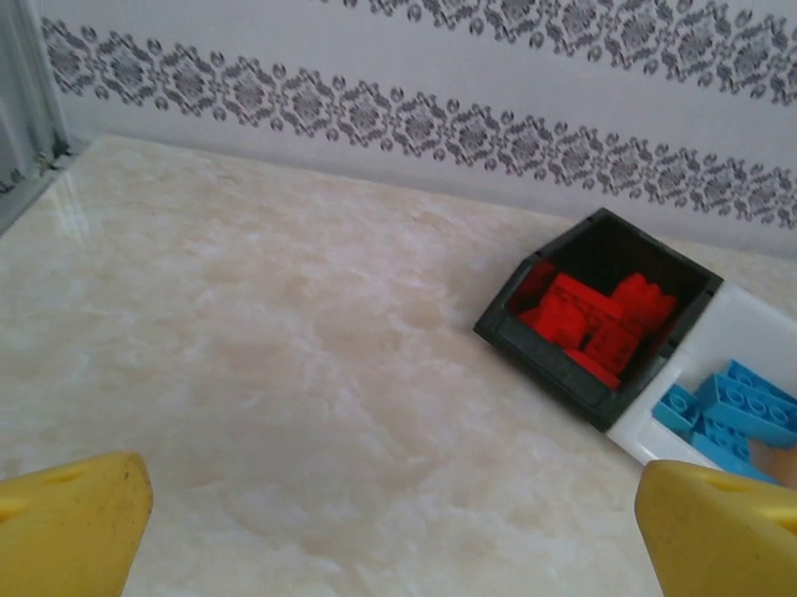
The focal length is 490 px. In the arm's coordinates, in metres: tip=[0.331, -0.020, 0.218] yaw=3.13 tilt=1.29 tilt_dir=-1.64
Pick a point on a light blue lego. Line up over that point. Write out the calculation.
Light blue lego: pixel (765, 417)
Where the gripper would land: below the image
Offset right in the image ~ 0.314 m
Offset up in the image ~ 0.165 m
Image right, in the arm's axes = (cos(yaw), sin(yaw)) = (cos(3.13), sin(3.13)) = (-1.000, 0.012)
Image up, in the arm's axes = (-sin(yaw), cos(yaw)) = (-0.012, -1.000)
Move = offset right * image right + offset up * image up = 0.314 * (-1.000, 0.012) + 0.165 * (-0.012, -1.000) = (-0.316, -0.161) m
Target = tip + move = (0.331, -0.020) + (-0.316, -0.161) = (0.015, -0.181) m
Length of the move = sqrt((-0.316)**2 + (-0.161)**2) = 0.355 m
Lined up already (within 0.02 m)? 0.355 >= 0.02, so no
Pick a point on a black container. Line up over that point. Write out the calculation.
Black container: pixel (604, 249)
Where the gripper would land: below the image
Offset right in the image ~ 0.229 m
Offset up in the image ~ 0.326 m
Image right, in the arm's axes = (cos(yaw), sin(yaw)) = (cos(3.13), sin(3.13)) = (-1.000, 0.012)
Image up, in the arm's axes = (-sin(yaw), cos(yaw)) = (-0.012, -1.000)
Move = offset right * image right + offset up * image up = 0.229 * (-1.000, 0.012) + 0.326 * (-0.012, -1.000) = (-0.233, -0.323) m
Target = tip + move = (0.331, -0.020) + (-0.233, -0.323) = (0.098, -0.343) m
Length of the move = sqrt((-0.233)**2 + (-0.323)**2) = 0.398 m
Lined up already (within 0.02 m)? 0.398 >= 0.02, so no
